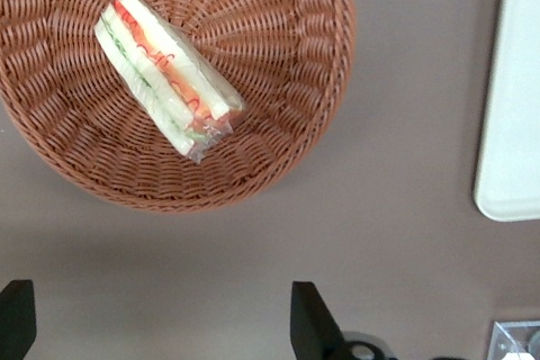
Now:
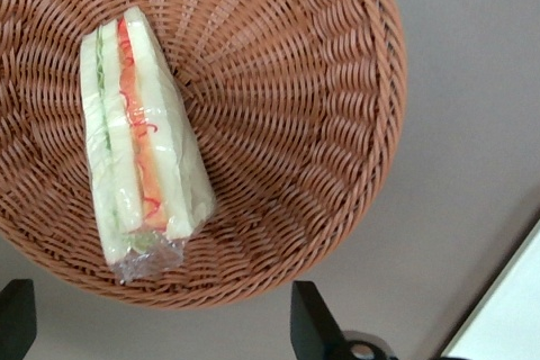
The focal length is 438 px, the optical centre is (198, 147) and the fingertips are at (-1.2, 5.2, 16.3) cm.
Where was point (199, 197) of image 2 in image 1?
[228, 93]
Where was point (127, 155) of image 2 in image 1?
[162, 80]
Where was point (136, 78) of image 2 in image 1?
[144, 30]
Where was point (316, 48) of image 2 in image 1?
out of view
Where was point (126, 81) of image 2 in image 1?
[138, 36]
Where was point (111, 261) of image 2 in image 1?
[186, 152]
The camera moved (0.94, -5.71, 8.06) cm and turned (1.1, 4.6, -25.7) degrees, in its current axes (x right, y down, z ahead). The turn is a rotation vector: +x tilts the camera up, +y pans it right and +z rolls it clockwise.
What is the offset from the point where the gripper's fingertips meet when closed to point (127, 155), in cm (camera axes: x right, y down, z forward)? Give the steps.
In image 1: (162, 80)
Lens distortion: small
Corrected for the turn = (162, 80) rotated by (-1.1, -4.6, 25.7) degrees = (159, 71)
Parallax in y = 71 - 155 = -84 px
Pixels from centre = 71 - 147 = -76 px
Depth = (focal length · move down - pixels from centre · move ahead) / parallax = (438 · (-5.71) - (-76) · 8.06) / (-84) = (-2500.98 - (-612.56)) / (-84) = -1888.42 / (-84) = 22.5 cm
Right of the camera = (x - centre x) · depth / focal length = (127 - 198) · 22.5 / 438 = -3.6 cm
Down from the camera = (y - centre y) · depth / focal length = (155 - 147) · 22.5 / 438 = 0.4 cm
Offset = (right, down, depth) - fingertips = (-3.6, 0.4, 22.5) - (-1.2, 5.2, 16.3) = (-2.4, -4.8, 6.2) cm
Is that point where the fingertips would close? no
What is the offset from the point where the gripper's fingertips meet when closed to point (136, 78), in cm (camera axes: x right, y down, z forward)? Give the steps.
In image 1: (144, 30)
Lens distortion: small
Corrected for the turn = (144, 30) rotated by (-1.1, -4.6, 25.7) degrees = (164, 18)
Parallax in y = 18 - 78 = -60 px
Pixels from centre = 18 - 147 = -129 px
Depth = (focal length · move down - pixels from centre · move ahead) / parallax = (438 · (-5.71) - (-129) · 8.06) / (-60) = (-2500.98 - (-1039.74)) / (-60) = -1461.24 / (-60) = 24.4 cm
Right of the camera = (x - centre x) · depth / focal length = (136 - 198) · 24.4 / 438 = -3.5 cm
Down from the camera = (y - centre y) · depth / focal length = (78 - 147) · 24.4 / 438 = -3.8 cm
Offset = (right, down, depth) - fingertips = (-3.5, -3.8, 24.4) - (-1.2, 5.2, 16.3) = (-2.3, -9.0, 8.1) cm
Is that point where the fingertips would close? no
